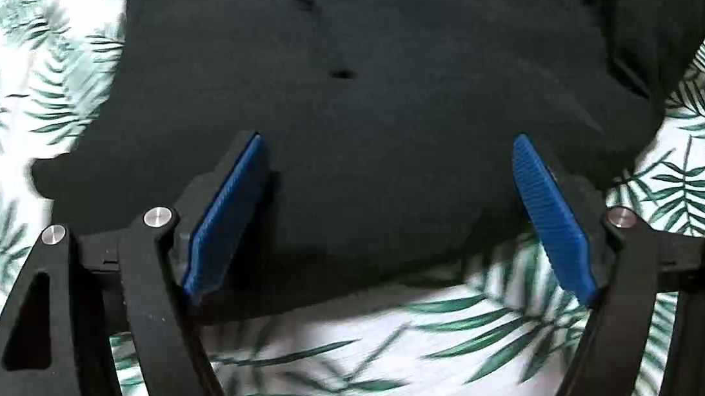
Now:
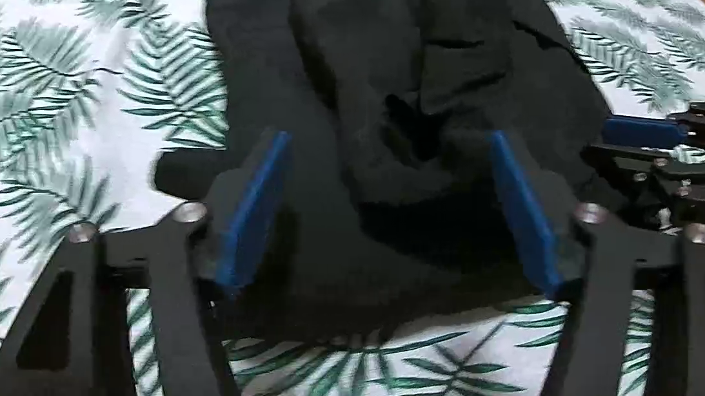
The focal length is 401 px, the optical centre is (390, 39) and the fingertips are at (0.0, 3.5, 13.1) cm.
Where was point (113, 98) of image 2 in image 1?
[21, 122]
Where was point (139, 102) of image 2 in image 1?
[43, 119]
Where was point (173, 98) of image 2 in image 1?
[72, 108]
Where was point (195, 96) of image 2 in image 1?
[90, 101]
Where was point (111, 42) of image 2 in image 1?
[21, 66]
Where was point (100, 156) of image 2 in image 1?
[9, 180]
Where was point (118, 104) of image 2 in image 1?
[25, 126]
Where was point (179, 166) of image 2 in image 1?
[58, 172]
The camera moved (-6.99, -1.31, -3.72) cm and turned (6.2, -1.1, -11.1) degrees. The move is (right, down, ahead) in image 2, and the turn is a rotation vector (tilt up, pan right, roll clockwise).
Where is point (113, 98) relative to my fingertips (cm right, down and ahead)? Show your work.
Match in image 1: (21, 122)
Lens distortion: too large to triangulate
Estimated depth ≈ 21.6 cm
Right of the camera ≈ -18.3 cm
Down from the camera ≈ 3.9 cm
Offset = (right, down, depth) − fingertips = (-18.3, 3.9, 21.6) − (0.0, 3.5, 13.1) = (-18.3, 0.4, 8.5) cm
Between the fingers? no
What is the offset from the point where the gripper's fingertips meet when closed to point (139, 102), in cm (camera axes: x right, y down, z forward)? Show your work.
Match in image 1: (43, 119)
Lens distortion: too large to triangulate
Estimated depth ≈ 22.3 cm
Right of the camera ≈ -16.4 cm
Down from the camera ≈ 4.1 cm
Offset = (right, down, depth) − fingertips = (-16.4, 4.1, 22.3) − (0.0, 3.5, 13.1) = (-16.4, 0.6, 9.2) cm
Between the fingers? no
